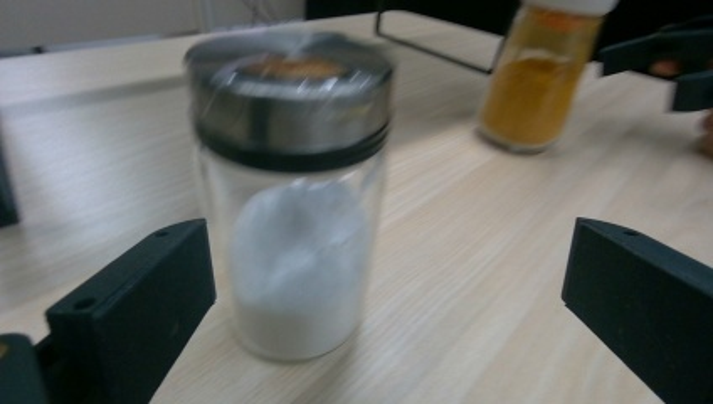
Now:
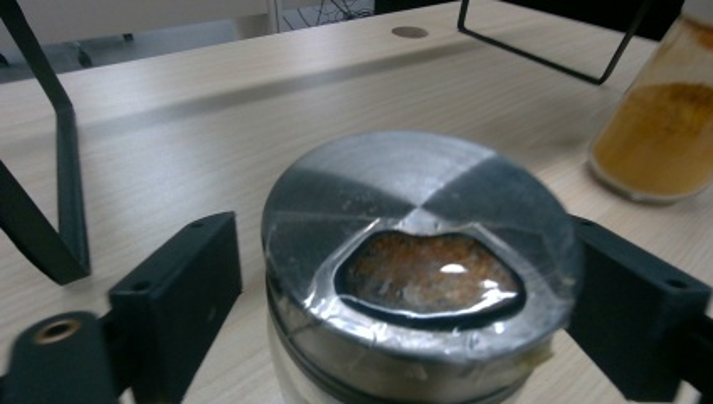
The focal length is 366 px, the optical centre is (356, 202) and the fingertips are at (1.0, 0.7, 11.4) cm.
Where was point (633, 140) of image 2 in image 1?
[505, 102]
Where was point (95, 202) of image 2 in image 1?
[19, 167]
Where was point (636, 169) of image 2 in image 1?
[510, 124]
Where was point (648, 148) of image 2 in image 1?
[515, 107]
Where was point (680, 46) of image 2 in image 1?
[527, 28]
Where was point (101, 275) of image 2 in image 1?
[31, 222]
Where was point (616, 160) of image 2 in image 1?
[496, 120]
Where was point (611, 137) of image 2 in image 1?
[490, 102]
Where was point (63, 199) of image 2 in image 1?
out of view
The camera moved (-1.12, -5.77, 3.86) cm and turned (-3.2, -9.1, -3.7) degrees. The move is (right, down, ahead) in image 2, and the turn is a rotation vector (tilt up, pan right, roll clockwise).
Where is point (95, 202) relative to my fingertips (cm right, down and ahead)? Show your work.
In image 1: (19, 167)
Lens distortion: small
With the camera's turn undone = (19, 167) rotated by (3.2, 9.1, 3.7) degrees = (114, 134)
Shift in y = 134 - 202 = -68 px
Pixels from centre = 134 - 202 = -68 px
Depth = (focal length × move down - pixels from centre × move ahead) / shift = (366 × (-5.77) - (-68) × 3.86) / (-68) = (-2111.82 - (-262.48)) / (-68) = -1849.34 / (-68) = 27.2 cm
Right of the camera ≈ -19.6 cm
Down from the camera ≈ 0.0 cm
Offset = (right, down, depth) - fingertips = (-19.6, 0.0, 27.2) - (1.0, 0.7, 11.4) = (-20.6, -0.7, 15.8) cm
Between the fingers? no
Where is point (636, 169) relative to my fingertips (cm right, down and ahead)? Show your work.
In image 1: (510, 124)
Lens distortion: small
With the camera's turn undone = (510, 124) rotated by (3.2, 9.1, 3.7) degrees = (593, 108)
Shift in y = 108 - 169 = -61 px
Pixels from centre = 108 - 202 = -94 px
Depth = (focal length × move down - pixels from centre × move ahead) / shift = (366 × (-5.77) - (-94) × 3.86) / (-61) = (-2111.82 - (-362.84)) / (-61) = -1748.98 / (-61) = 28.7 cm
Right of the camera ≈ 22.2 cm
Down from the camera ≈ -2.7 cm
Offset = (right, down, depth) - fingertips = (22.2, -2.7, 28.7) - (1.0, 0.7, 11.4) = (21.2, -3.4, 17.3) cm
Between the fingers? no
